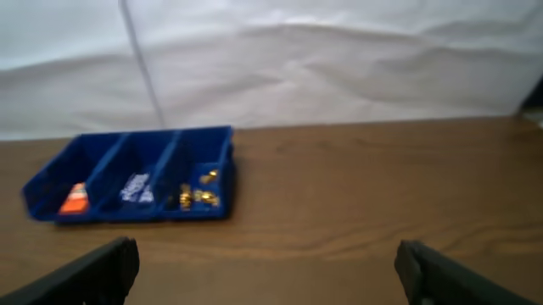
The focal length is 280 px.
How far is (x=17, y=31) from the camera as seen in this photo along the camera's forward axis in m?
0.528

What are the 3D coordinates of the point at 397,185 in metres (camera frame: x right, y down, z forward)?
(0.213, 0.051, 0.463)

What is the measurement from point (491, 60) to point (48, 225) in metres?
0.858

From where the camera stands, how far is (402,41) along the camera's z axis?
52.6 cm

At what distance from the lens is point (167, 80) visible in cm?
56.3

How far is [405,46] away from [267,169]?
35.6cm

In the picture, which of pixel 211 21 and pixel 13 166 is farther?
pixel 13 166

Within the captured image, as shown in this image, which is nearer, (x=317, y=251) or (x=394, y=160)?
(x=317, y=251)

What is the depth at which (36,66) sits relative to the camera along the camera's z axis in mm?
565

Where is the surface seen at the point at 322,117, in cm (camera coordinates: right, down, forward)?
(11.6, -8.3, 61.1)

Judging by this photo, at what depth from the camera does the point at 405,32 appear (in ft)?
1.698

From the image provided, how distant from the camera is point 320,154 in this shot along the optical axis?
549 mm

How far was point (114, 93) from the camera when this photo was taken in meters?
0.588

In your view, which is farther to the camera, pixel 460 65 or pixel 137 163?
pixel 460 65

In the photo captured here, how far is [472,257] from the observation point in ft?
1.140

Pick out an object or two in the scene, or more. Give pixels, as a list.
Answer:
- tray (101,148)

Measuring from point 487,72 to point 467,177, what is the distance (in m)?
0.252

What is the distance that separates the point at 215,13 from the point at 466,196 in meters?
0.515
